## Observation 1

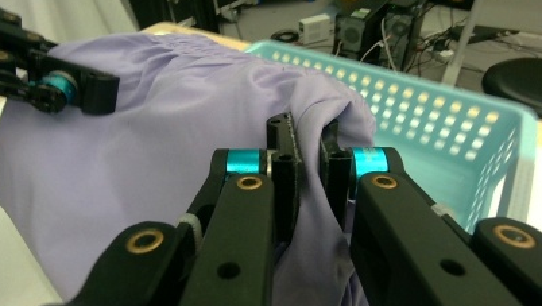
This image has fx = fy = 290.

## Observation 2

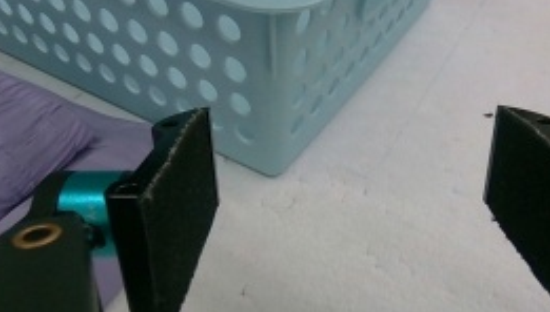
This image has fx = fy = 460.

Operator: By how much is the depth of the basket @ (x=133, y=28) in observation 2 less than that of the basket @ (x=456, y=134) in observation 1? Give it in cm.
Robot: 10.5 cm
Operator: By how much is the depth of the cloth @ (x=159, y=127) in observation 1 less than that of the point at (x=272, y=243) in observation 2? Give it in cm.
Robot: 2.9 cm
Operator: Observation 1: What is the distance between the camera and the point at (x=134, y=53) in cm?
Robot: 17.5 cm
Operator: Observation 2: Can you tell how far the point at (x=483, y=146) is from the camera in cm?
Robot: 20.4 cm
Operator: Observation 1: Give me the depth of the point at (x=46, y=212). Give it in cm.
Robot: 14.0 cm
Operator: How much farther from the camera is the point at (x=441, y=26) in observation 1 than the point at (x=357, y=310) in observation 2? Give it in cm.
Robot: 186.7 cm
